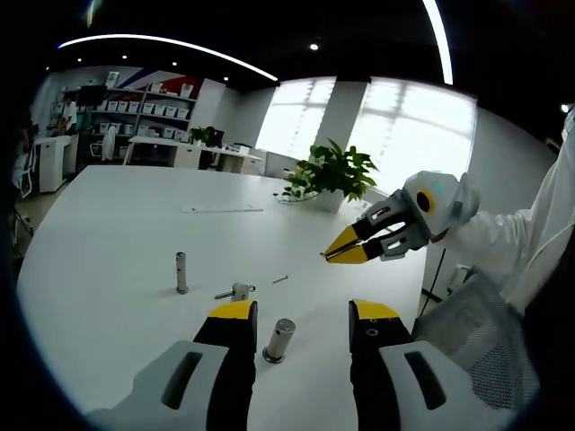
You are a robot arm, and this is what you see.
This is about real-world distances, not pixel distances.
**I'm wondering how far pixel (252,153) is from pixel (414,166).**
approximately 344.1 centimeters

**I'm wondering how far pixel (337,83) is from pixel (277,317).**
approximately 359.2 centimeters

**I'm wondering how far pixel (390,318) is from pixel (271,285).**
approximately 26.4 centimeters

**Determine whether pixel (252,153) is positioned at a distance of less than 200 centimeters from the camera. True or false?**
false

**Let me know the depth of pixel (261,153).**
approximately 399.2 centimeters

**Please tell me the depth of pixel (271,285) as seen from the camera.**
approximately 31.6 centimeters

